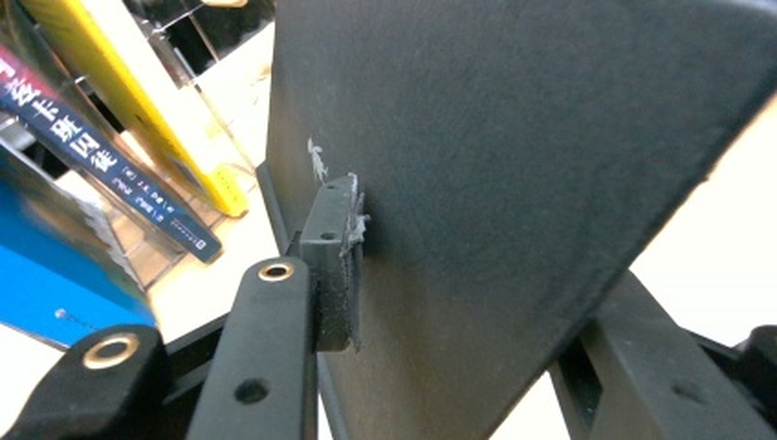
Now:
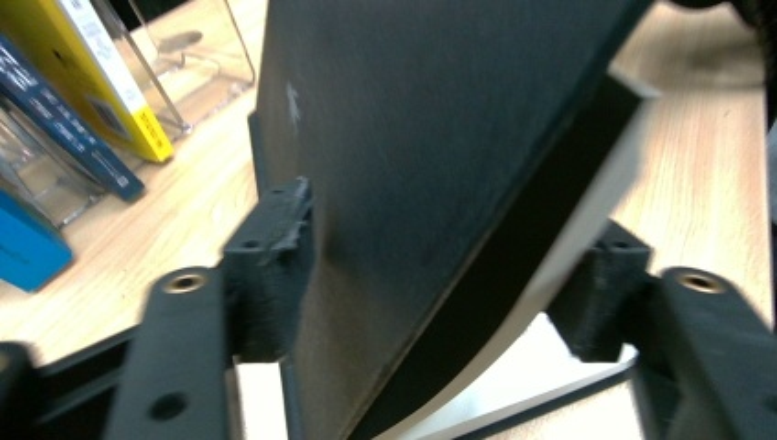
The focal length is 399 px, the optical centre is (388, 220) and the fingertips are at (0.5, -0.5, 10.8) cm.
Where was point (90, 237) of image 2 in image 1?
[173, 300]
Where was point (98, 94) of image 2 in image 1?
[175, 155]
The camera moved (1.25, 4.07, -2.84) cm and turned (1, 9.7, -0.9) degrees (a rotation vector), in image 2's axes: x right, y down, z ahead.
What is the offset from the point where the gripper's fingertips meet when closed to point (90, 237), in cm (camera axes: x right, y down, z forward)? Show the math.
Same point in image 1: (173, 300)
Lens distortion: small
Corrected for the turn = (173, 300) rotated by (-1, -9.7, 0.9) degrees = (73, 313)
Shift in y = 313 - 237 = 76 px
Pixels from centre = 313 - 220 = 93 px
Depth = (focal length · move down - pixels from centre · move ahead) / shift = (399 · 4.07 - 93 · (-2.84)) / 76 = (1623.93 - (-264.12)) / 76 = 1888.05 / 76 = 24.8 cm
Right of the camera ≈ -18.7 cm
Down from the camera ≈ 1.1 cm
From the fingertips = (right, down, depth) - fingertips = (-18.7, 1.1, 24.8) - (0.5, -0.5, 10.8) = (-19.2, 1.6, 14.0) cm
Between the fingers? no
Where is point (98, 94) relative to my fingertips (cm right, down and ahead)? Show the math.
Same point in image 1: (175, 155)
Lens distortion: small
Corrected for the turn = (175, 155) rotated by (-1, -9.7, 0.9) degrees = (81, 151)
Shift in y = 151 - 94 = 57 px
Pixels from centre = 151 - 220 = -69 px
Depth = (focal length · move down - pixels from centre · move ahead) / shift = (399 · 4.07 - (-69) · (-2.84)) / 57 = (1623.93 - 195.96) / 57 = 1427.97 / 57 = 25.1 cm
Right of the camera ≈ -18.4 cm
Down from the camera ≈ -8.1 cm
From the fingertips = (right, down, depth) - fingertips = (-18.4, -8.1, 25.1) - (0.5, -0.5, 10.8) = (-18.9, -7.6, 14.3) cm
Between the fingers? no
